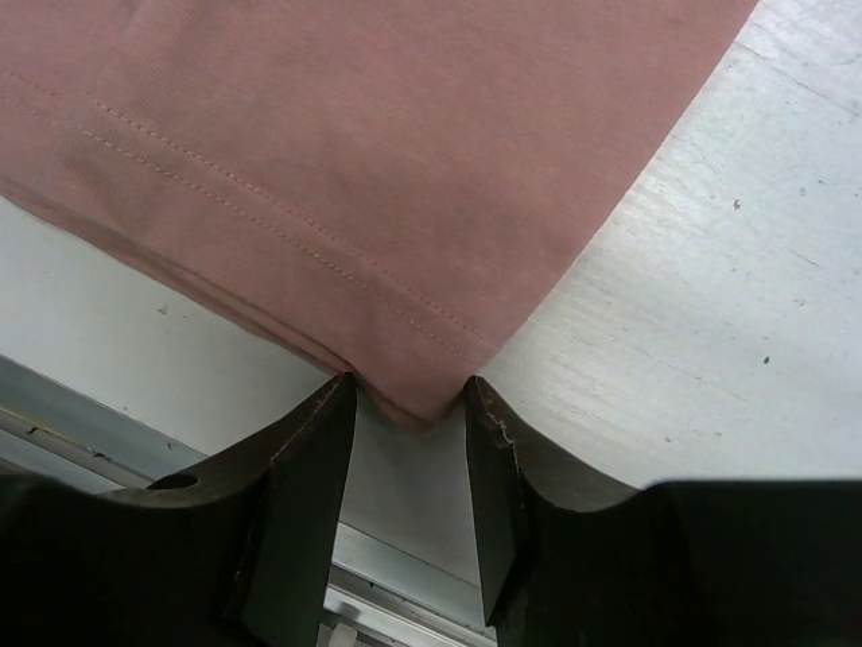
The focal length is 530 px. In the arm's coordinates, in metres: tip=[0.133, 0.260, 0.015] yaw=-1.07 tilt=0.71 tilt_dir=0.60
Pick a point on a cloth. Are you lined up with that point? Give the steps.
Cloth: pixel (369, 178)
Going straight down, the gripper lands at: (409, 390)
Offset right in the picture ≈ -0.010 m
Offset up in the picture ≈ 0.058 m
Picture right, in the arm's axes = (cos(yaw), sin(yaw)) = (cos(-1.07), sin(-1.07)) = (0.480, -0.877)
Picture up, in the arm's axes = (-sin(yaw), cos(yaw)) = (0.877, 0.480)
Move = offset right · picture right + offset up · picture up = -0.010 · (0.480, -0.877) + 0.058 · (0.877, 0.480) = (0.046, 0.037) m
Goal = tip + move = (0.133, 0.260) + (0.046, 0.037) = (0.179, 0.297) m
Distance to move = √(0.046² + 0.037²) = 0.059 m
Lined up (within 0.02 m)? 0.059 ≥ 0.02, so no
